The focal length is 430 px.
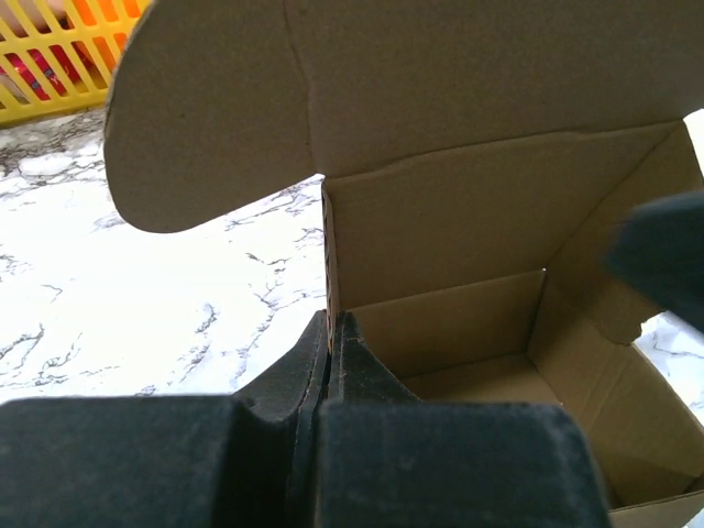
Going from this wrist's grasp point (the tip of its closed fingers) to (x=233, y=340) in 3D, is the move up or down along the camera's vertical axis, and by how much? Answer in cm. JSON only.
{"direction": "down", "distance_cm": 2.3}

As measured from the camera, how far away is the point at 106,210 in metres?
0.299

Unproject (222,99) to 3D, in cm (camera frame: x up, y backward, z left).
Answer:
(2.9, -7.4, 2.3)

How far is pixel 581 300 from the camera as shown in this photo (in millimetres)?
176

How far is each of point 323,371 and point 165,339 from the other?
0.190m

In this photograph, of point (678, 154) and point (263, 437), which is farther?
point (678, 154)

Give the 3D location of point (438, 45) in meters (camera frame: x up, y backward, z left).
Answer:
(0.041, -0.079, -0.015)

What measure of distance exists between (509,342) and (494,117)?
15.3 cm

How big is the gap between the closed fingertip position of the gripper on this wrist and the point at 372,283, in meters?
0.026

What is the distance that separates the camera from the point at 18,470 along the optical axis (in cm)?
3.0

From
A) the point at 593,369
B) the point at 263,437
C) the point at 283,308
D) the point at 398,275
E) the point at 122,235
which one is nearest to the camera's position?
the point at 263,437

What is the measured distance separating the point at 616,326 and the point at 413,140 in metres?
0.123

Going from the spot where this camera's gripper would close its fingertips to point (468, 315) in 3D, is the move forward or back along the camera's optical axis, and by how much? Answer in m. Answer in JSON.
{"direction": "forward", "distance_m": 0.054}

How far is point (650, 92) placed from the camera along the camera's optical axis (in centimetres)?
10.6

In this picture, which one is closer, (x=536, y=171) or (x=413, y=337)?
(x=536, y=171)

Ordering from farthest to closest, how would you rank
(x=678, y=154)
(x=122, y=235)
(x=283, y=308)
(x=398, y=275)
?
(x=122, y=235), (x=283, y=308), (x=398, y=275), (x=678, y=154)

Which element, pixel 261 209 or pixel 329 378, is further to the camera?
pixel 261 209

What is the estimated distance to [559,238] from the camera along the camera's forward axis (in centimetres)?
16.7

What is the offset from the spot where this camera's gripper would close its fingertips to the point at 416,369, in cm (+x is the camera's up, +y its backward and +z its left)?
(-3.4, -8.0, -3.9)

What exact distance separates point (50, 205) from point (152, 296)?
0.116 m

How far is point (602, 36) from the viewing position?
8.7cm

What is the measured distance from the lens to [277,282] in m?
0.269

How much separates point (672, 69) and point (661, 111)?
0.016 metres

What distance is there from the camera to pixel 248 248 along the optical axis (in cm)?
28.2

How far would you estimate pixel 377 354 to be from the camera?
8.39 inches

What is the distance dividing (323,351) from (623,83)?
0.096 m

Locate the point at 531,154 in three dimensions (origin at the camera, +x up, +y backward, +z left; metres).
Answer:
(0.031, -0.117, -0.048)
